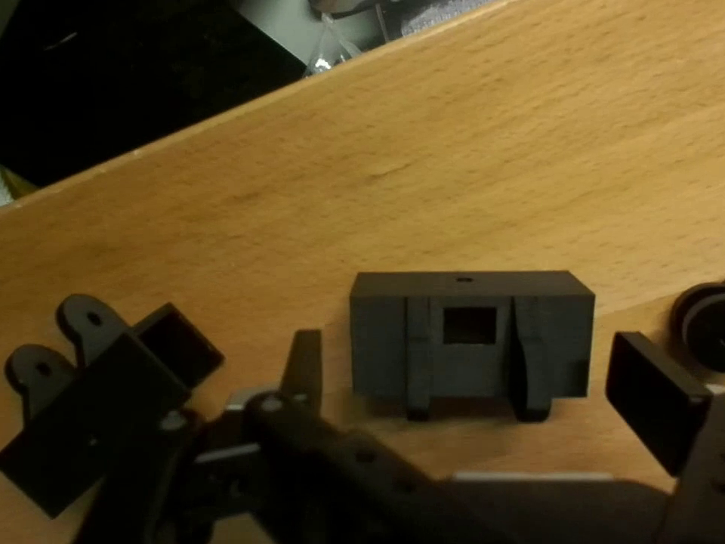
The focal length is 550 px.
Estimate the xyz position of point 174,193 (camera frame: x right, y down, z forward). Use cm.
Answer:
(-7.0, -2.9, 20.5)

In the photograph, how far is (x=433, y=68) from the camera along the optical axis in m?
0.187

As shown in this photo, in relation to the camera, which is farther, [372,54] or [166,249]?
[166,249]

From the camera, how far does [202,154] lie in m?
0.200

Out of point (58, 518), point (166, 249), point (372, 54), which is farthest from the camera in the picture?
point (58, 518)

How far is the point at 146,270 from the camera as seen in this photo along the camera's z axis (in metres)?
0.214

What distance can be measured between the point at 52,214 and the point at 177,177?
0.052m

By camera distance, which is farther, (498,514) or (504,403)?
(504,403)

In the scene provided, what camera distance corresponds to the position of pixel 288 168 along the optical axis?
7.86 inches

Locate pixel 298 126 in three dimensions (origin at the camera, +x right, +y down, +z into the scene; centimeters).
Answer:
(-2.2, -5.1, 19.5)

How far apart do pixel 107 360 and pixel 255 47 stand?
0.639 feet

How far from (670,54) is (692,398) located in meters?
0.117

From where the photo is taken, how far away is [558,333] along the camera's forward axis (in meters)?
0.168

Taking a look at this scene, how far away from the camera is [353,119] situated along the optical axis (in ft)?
0.635

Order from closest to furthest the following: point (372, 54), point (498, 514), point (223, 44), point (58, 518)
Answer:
1. point (498, 514)
2. point (372, 54)
3. point (58, 518)
4. point (223, 44)

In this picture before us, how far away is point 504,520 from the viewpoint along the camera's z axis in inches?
3.27

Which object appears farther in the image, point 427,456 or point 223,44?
point 223,44

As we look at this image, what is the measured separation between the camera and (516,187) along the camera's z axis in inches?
7.67

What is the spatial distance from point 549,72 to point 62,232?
0.186 metres

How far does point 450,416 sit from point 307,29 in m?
0.232

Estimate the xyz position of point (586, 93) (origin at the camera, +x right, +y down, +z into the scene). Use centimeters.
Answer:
(7.5, -6.0, 18.5)

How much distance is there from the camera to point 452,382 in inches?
6.85

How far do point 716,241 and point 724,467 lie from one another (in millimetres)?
129
